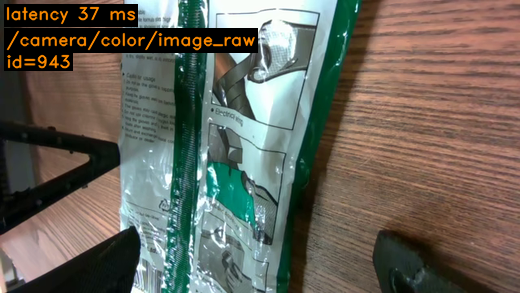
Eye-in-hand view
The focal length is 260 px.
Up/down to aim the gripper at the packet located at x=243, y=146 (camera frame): up
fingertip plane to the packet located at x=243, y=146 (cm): 2
